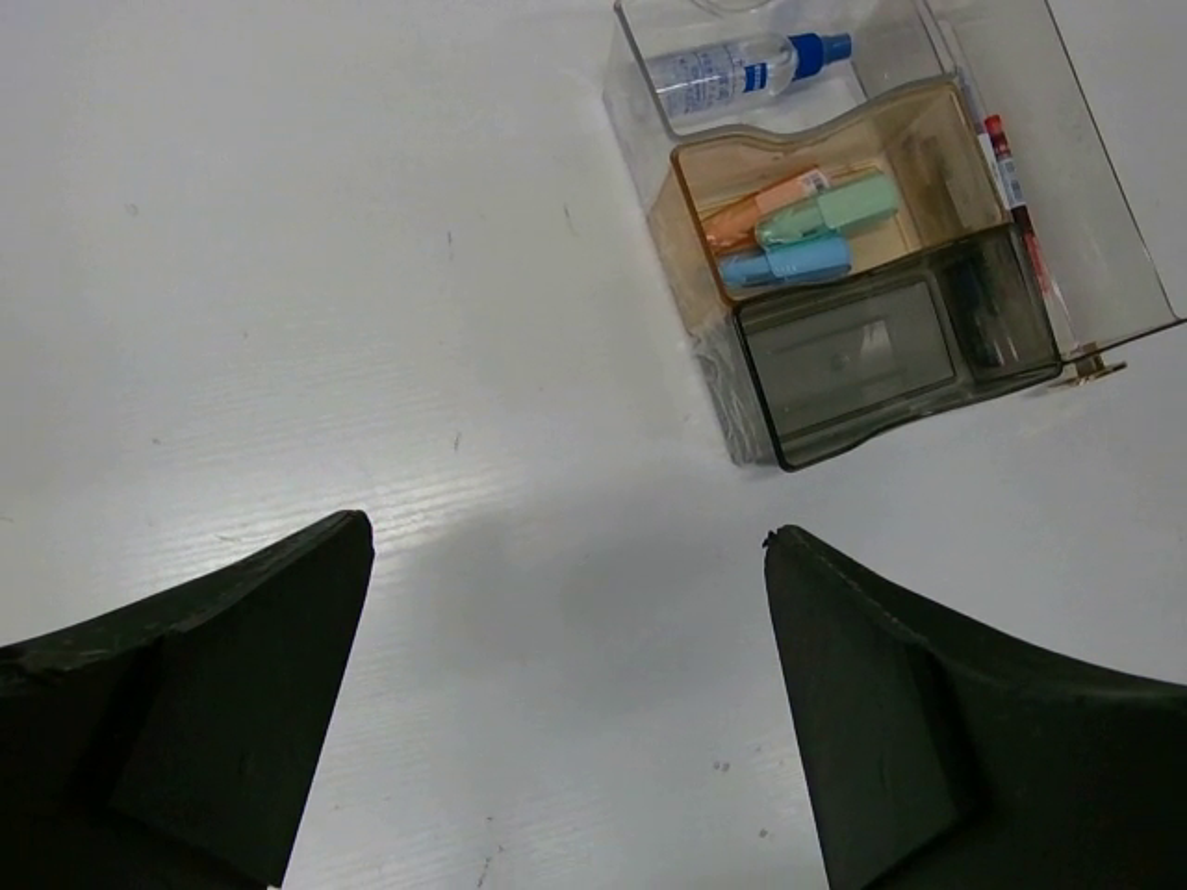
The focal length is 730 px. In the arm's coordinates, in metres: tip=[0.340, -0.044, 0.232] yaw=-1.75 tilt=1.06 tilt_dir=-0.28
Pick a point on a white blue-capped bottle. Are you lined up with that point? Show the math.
White blue-capped bottle: pixel (724, 78)
Where the gripper would land if lowered vertically: (507, 555)
Error right in the picture ≈ 0.103 m
Error up in the picture ≈ 0.248 m
Picture right, in the arm's axes = (cos(yaw), sin(yaw)) = (cos(-1.75), sin(-1.75)) = (-0.178, -0.984)
Picture up, in the arm's axes = (-sin(yaw), cos(yaw)) = (0.984, -0.178)
Move = error right × picture right + error up × picture up = 0.103 × (-0.178, -0.984) + 0.248 × (0.984, -0.178) = (0.226, -0.145) m
New position = tip + move = (0.340, -0.044) + (0.226, -0.145) = (0.566, -0.189) m
Distance to move = √(0.226² + (-0.145)²) = 0.269 m
Lined up (within 0.02 m)? 0.269 ≥ 0.02, so no
